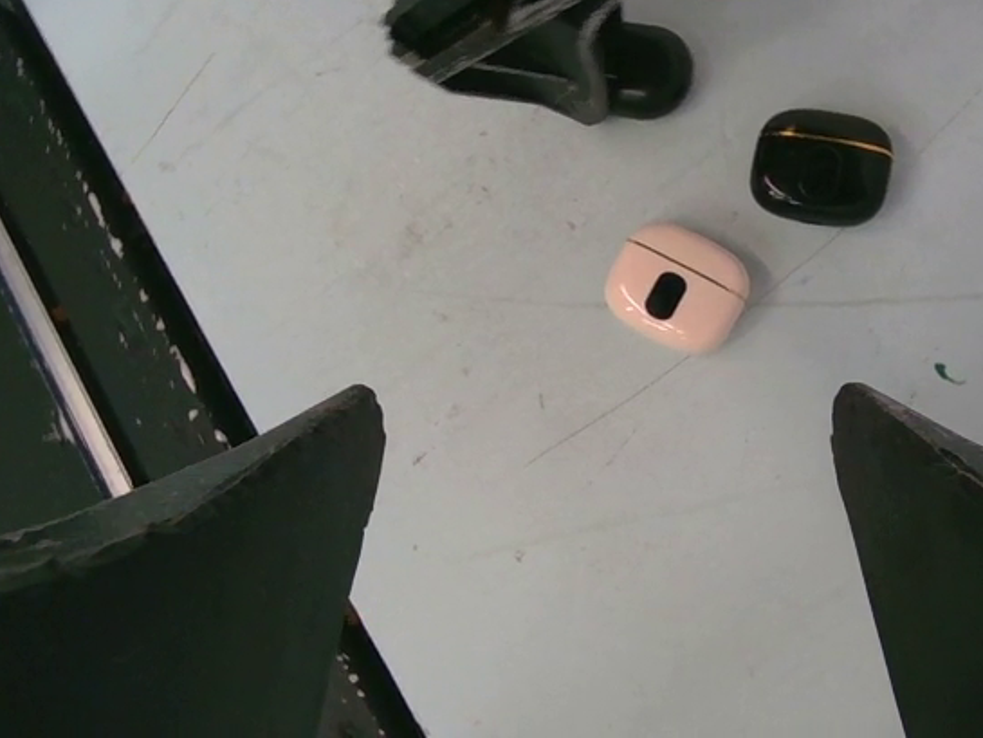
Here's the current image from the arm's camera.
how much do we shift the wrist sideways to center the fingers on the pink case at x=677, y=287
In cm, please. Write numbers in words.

Right by three centimetres

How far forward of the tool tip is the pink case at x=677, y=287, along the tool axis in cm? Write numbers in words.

Eleven centimetres

